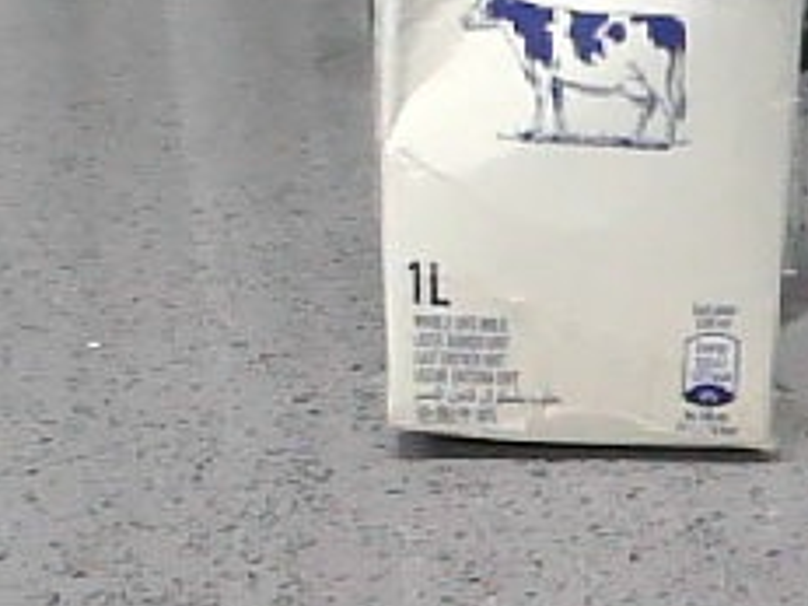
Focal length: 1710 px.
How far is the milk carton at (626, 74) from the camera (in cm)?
29.2
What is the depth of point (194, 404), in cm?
36.0
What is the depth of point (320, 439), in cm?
34.2
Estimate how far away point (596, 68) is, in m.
0.291
